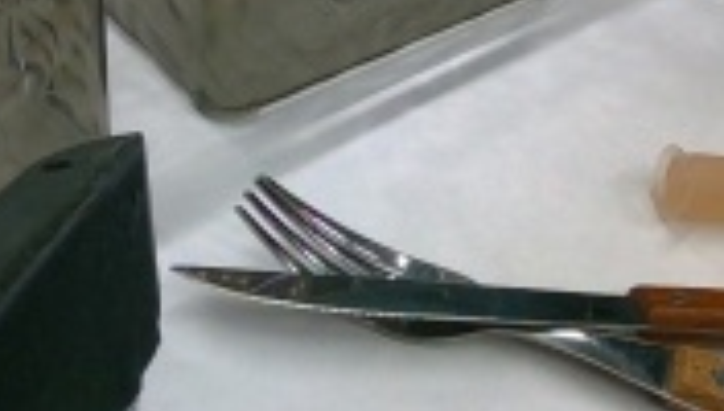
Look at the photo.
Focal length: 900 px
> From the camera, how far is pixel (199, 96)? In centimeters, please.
Approximately 25.1 centimeters
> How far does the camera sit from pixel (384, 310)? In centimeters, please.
Approximately 20.0 centimeters
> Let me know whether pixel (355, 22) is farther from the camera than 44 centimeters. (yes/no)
No
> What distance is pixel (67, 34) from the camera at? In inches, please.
Approximately 7.4 inches
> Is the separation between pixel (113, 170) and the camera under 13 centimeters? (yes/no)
Yes
